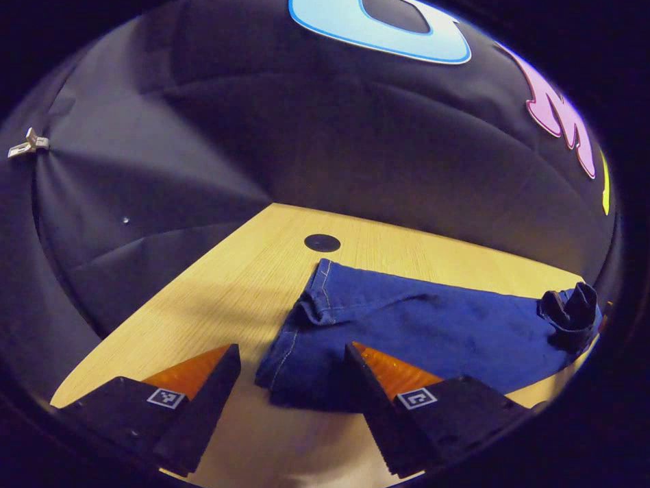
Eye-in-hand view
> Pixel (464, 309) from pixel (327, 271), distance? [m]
0.180
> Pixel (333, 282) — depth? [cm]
24.2
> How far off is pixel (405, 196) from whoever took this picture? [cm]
35.9
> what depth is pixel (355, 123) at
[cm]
27.9
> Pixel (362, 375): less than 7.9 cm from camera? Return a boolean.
False
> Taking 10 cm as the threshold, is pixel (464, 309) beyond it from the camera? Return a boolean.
True
